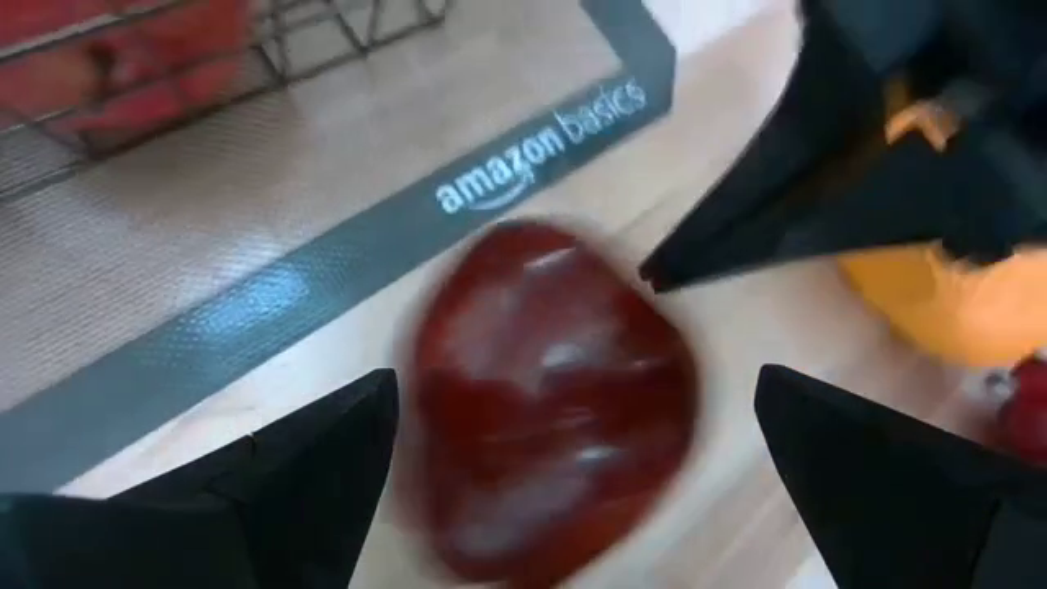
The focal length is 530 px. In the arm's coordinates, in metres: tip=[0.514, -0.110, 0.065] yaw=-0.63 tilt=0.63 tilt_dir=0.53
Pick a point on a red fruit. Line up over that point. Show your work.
Red fruit: pixel (553, 383)
Going straight down, the gripper lands at: (546, 395)
Error right in the image: about 0.003 m
Error up in the image: about 0.003 m
Image right, in the arm's axes = (cos(yaw), sin(yaw)) = (cos(-0.63), sin(-0.63)) = (0.808, -0.589)
Image up, in the arm's axes = (-sin(yaw), cos(yaw)) = (0.589, 0.808)
Move = error right * image right + error up * image up = 0.003 * (0.808, -0.589) + 0.003 * (0.589, 0.808) = (0.004, 0.001) m
New position = tip + move = (0.514, -0.110) + (0.004, 0.001) = (0.518, -0.109) m
Distance to move = sqrt(0.004^2 + 0.001^2) = 0.004 m
Lined up before the move (within 0.02 m)? 0.004 < 0.02, so yes
